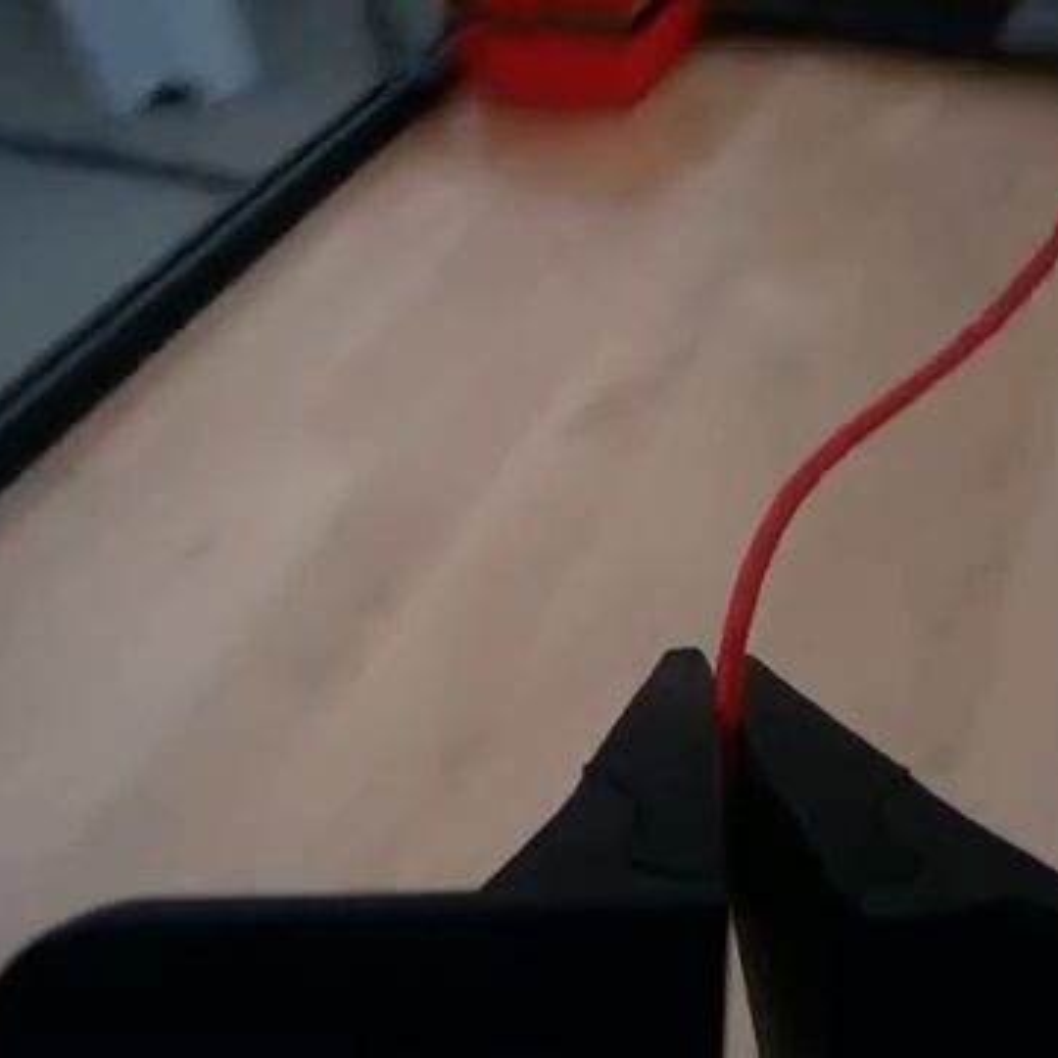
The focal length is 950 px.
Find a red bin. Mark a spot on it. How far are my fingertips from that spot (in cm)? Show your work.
Where the fingertips would meet: pixel (726, 703), depth ≈ 11.0 cm
Red bin: pixel (551, 54), depth ≈ 47.1 cm
Ahead = object depth - fingertip depth = 47.1 - 11.0 = 36.1 cm
Right of the fingertips ≈ -5.3 cm
Down from the fingertips ≈ -25.9 cm
Distance = √(ahead² + right² + down²) = √(36.1² + (-5.3)² + (-25.9)²) = 44.7 cm
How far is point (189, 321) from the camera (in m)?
0.410
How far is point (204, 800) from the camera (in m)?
0.265
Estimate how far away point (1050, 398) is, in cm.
34.1
